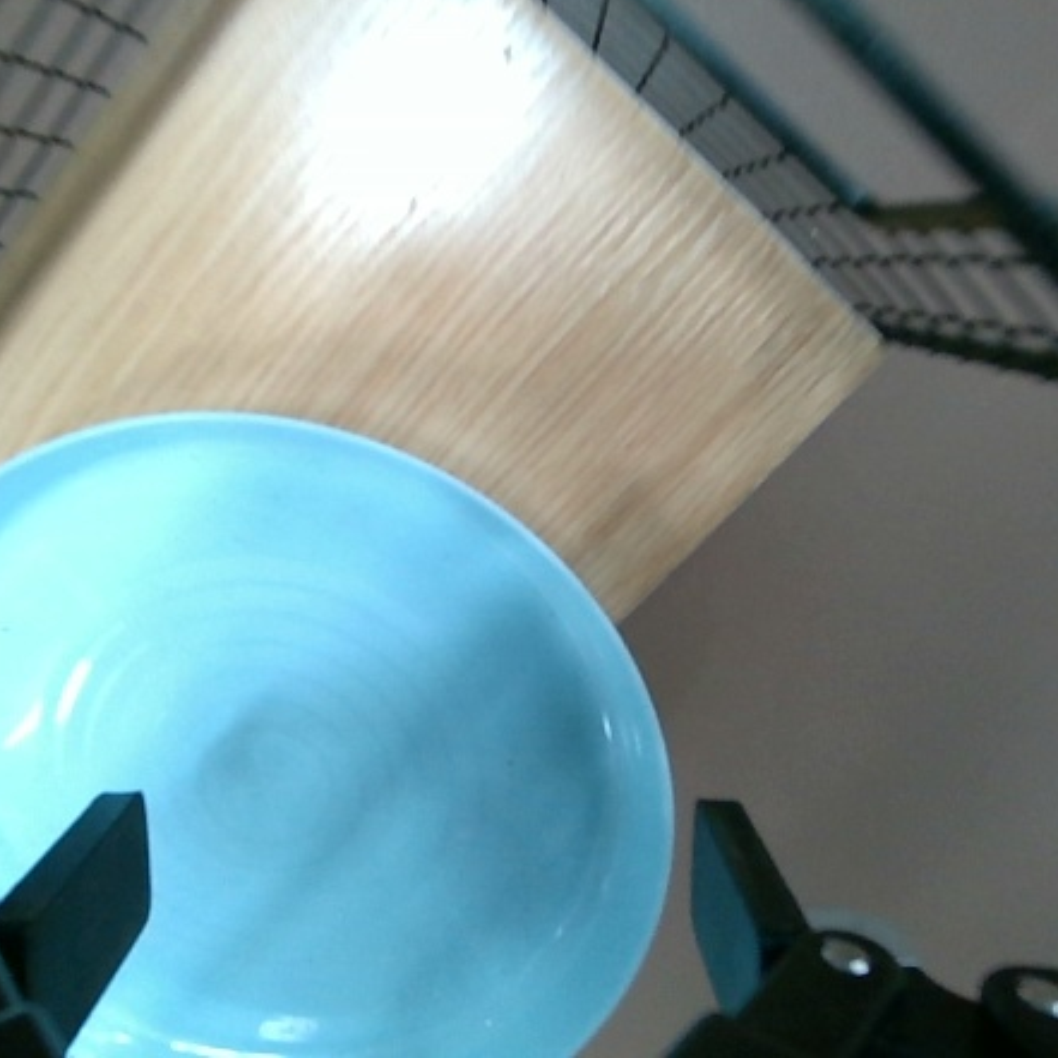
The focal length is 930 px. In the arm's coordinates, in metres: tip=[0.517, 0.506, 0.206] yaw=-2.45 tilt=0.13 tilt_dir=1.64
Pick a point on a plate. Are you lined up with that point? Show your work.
Plate: pixel (375, 716)
Going straight down, the gripper lands at: (453, 715)
Error right in the picture ≈ -0.018 m
Error up in the picture ≈ 0.000 m
Picture right, in the arm's axes = (cos(yaw), sin(yaw)) = (cos(-2.45), sin(-2.45)) = (-0.770, -0.638)
Picture up, in the arm's axes = (-sin(yaw), cos(yaw)) = (0.638, -0.770)
Move = error right × picture right + error up × picture up = -0.018 × (-0.770, -0.638) + 0.000 × (0.638, -0.770) = (0.014, 0.011) m
Target = tip + move = (0.517, 0.506) + (0.014, 0.011) = (0.531, 0.517) m
Length of the move = √(0.014² + 0.011²) = 0.018 m
Lined up (within 0.02 m)? 0.018 < 0.02, so yes
